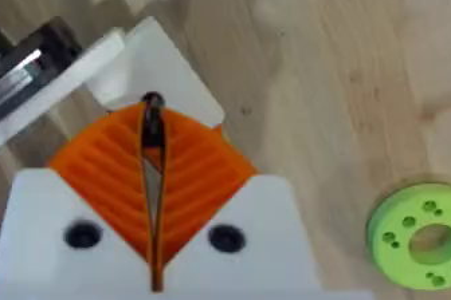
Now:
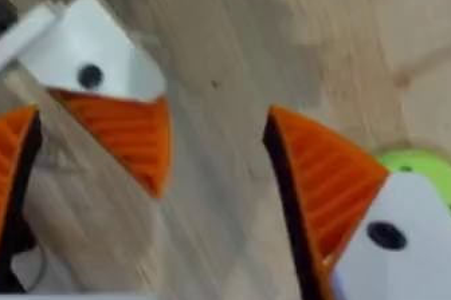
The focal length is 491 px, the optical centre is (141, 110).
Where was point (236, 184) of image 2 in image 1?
hidden
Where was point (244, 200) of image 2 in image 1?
hidden
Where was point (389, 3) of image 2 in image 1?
[417, 39]
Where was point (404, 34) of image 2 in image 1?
[430, 69]
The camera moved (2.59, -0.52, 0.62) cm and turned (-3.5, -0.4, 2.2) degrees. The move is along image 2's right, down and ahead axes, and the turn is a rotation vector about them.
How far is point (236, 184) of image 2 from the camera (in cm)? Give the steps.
Match in image 1: hidden, so can't triangulate
Depth by eye ~ 40.5 cm
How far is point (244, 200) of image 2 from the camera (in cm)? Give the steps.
Match in image 1: hidden, so can't triangulate
Depth by eye ~ 40.9 cm
